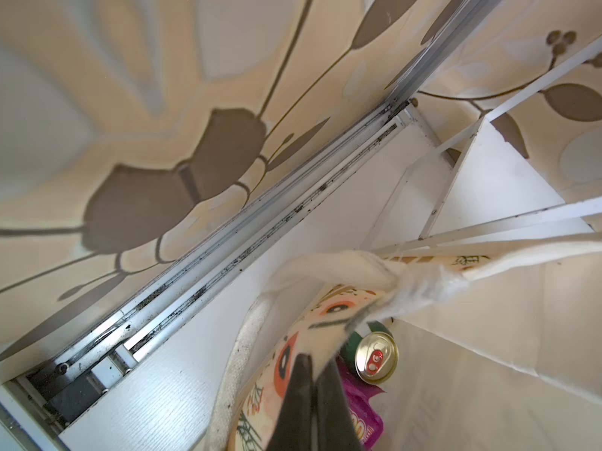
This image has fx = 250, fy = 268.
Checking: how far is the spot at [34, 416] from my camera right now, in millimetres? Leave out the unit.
290
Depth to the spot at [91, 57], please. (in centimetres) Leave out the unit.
8.2
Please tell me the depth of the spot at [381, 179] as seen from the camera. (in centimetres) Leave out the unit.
46.2
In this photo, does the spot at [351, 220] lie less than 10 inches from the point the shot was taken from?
no
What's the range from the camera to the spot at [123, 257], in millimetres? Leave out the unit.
231
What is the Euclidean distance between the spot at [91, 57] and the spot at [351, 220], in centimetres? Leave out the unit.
38.3
